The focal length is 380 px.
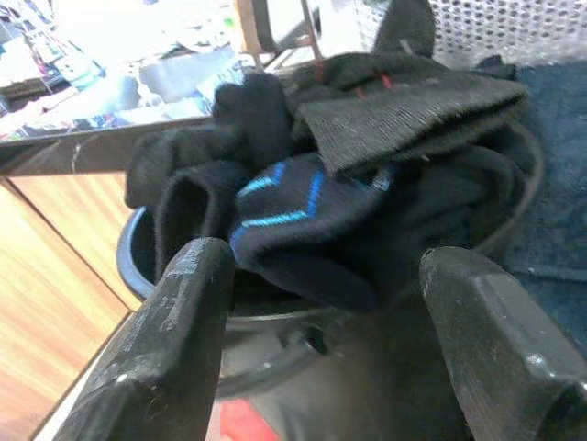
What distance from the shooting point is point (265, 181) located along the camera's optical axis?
0.14 metres

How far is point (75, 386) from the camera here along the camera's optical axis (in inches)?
40.26

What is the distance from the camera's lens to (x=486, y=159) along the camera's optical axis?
6.67 inches

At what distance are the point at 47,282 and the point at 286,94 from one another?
3.368 ft

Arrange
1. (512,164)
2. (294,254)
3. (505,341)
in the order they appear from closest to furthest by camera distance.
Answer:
(505,341), (294,254), (512,164)

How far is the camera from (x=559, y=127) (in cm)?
31.2

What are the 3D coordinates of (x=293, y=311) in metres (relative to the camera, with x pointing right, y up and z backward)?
(-0.001, -0.041, -0.163)

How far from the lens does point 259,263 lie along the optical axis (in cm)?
12.5

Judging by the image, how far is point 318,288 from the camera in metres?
0.13

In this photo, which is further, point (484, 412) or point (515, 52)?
point (515, 52)

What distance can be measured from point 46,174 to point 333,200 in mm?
939

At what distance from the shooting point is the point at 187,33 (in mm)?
847

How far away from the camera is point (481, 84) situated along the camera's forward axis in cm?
15.2

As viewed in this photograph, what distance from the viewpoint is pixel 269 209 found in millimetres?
139

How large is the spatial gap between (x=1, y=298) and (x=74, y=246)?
0.643 feet

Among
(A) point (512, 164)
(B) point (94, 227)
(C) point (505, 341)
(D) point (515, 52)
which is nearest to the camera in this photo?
(C) point (505, 341)

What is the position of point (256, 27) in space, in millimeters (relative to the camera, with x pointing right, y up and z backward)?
(-48, 239, -459)

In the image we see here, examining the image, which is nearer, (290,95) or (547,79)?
(290,95)

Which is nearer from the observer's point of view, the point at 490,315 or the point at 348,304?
the point at 490,315

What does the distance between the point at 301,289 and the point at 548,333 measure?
80 mm

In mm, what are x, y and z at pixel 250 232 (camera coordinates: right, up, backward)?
(-16, -5, -131)

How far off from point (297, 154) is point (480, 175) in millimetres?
88

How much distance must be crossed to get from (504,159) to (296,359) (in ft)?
0.44
